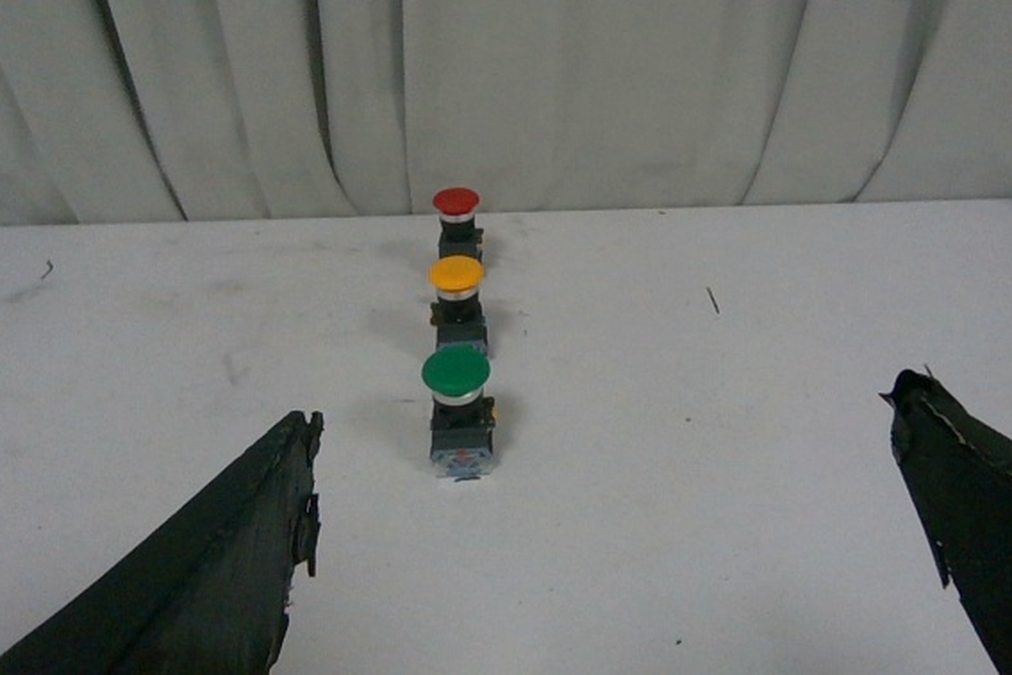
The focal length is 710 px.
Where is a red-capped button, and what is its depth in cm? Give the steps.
Position in the image: (456, 200)
Edges: (432, 201), (479, 201)
Span in the image = 479 - 432 = 47 px
Actual span ≈ 3.8 cm
Depth = focal length · actual span / span in the image = 710 · 3.8 / 47 = 57.4 cm
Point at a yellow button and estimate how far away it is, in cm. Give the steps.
Position in the image: (456, 274)
Edges: (431, 274), (482, 274)
Span in the image = 482 - 431 = 51 px
Actual span ≈ 3.5 cm
Depth = focal length · actual span / span in the image = 710 · 3.5 / 51 = 48.7 cm
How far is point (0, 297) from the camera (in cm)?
60.4
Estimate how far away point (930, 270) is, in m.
0.62
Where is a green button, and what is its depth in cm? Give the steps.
Position in the image: (456, 370)
Edges: (435, 392), (476, 350)
Span in the image = √((476 - 435)² + (392 - 350)²) = 59 px
Actual span ≈ 3.4 cm
Depth = focal length · actual span / span in the image = 710 · 3.4 / 59 = 40.9 cm
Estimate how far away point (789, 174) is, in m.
0.70
